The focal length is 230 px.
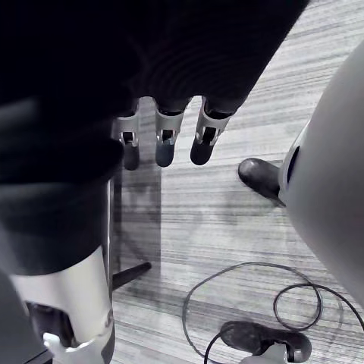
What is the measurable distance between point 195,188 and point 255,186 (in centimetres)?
14.6

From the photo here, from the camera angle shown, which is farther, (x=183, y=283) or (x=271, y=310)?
(x=183, y=283)

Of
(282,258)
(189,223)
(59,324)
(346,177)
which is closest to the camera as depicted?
(59,324)

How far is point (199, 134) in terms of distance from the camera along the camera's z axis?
15.1 centimetres

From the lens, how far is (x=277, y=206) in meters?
0.547

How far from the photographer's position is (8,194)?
4.5cm

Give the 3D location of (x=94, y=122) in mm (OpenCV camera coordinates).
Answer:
(-21, -14, 53)

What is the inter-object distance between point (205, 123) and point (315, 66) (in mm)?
515

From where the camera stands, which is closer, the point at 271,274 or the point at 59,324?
the point at 59,324

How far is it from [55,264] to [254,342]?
0.592m

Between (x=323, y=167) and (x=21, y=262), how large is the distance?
139 millimetres

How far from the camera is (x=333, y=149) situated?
0.122m

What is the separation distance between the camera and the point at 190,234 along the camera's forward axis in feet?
2.026

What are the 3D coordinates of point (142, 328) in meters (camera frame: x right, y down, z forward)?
(-0.120, 0.443, 0.665)

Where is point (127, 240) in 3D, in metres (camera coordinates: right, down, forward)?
(-0.170, 0.183, 0.689)

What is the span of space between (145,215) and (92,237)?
613mm

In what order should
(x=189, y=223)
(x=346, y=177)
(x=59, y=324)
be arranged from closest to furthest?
(x=59, y=324) → (x=346, y=177) → (x=189, y=223)

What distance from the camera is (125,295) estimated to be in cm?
68.7

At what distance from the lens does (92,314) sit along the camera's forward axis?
0.070m

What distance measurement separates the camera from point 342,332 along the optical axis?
50.1cm

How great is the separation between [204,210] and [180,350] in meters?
0.393

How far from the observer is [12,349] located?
268 millimetres

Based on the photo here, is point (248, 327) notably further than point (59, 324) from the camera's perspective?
Yes
